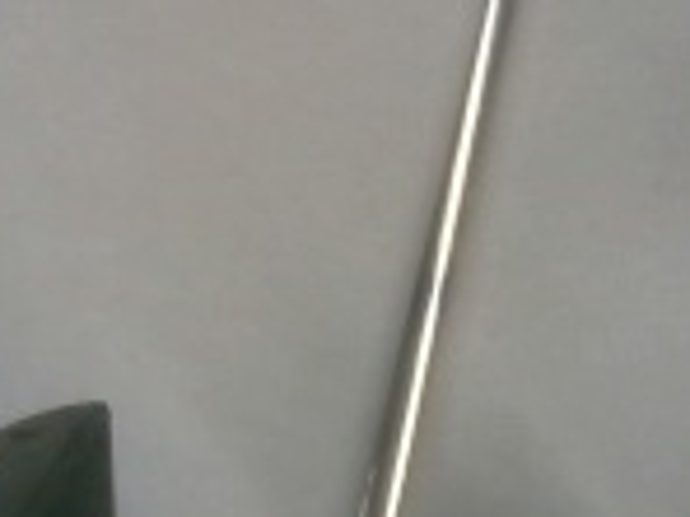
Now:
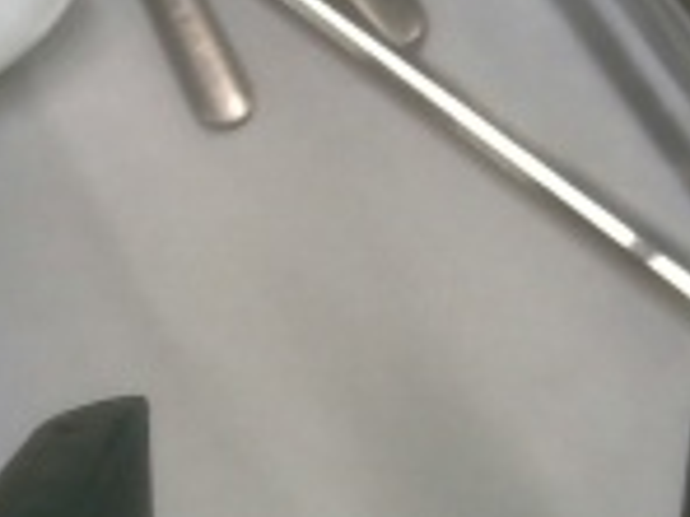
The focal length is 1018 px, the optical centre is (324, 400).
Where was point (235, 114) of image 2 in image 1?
out of view
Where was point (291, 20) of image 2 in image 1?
out of view
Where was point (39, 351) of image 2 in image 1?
out of view
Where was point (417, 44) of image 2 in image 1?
out of view
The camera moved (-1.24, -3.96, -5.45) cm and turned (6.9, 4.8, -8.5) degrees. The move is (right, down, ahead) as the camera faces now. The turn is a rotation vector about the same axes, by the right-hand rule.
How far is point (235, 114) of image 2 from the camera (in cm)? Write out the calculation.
Match in image 1: out of view, so can't triangulate
Estimated depth ≈ 22.0 cm
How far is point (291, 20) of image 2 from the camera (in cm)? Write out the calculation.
Match in image 1: out of view, so can't triangulate
Estimated depth ≈ 22.8 cm
